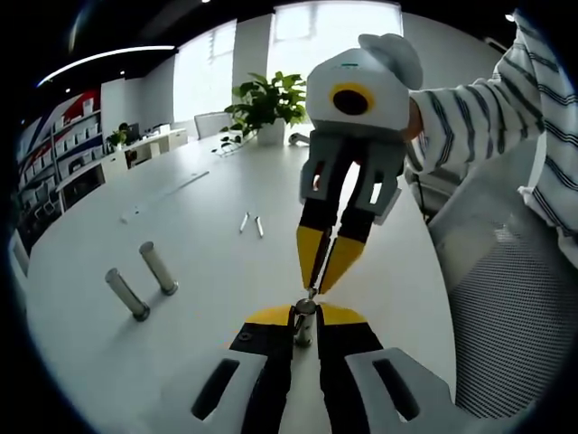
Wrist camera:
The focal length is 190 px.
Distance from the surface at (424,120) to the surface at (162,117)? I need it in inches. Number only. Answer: 200.2
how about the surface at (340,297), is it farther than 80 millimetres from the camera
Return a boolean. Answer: true
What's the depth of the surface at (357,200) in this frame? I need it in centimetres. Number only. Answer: 13.4
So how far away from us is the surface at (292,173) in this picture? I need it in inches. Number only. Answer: 19.8
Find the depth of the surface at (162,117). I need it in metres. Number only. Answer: 3.103
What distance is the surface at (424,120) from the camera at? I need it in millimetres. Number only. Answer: 156
